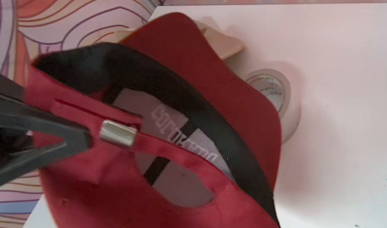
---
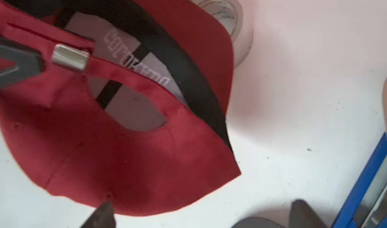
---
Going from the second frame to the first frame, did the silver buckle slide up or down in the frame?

down

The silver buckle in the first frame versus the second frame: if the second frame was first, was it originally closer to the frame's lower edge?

no

